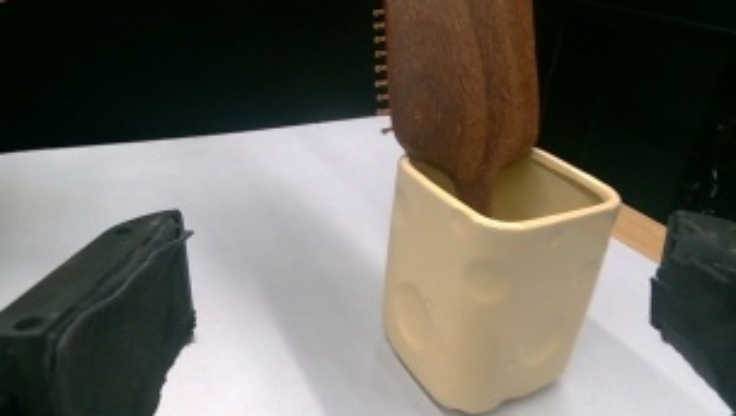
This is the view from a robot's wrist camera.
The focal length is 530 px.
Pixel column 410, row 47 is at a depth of 24 centimetres.
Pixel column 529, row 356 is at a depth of 24 centimetres.
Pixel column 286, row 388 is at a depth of 26 centimetres.
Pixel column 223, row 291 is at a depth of 33 centimetres.
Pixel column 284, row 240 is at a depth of 38 centimetres.
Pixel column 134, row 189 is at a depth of 43 centimetres.
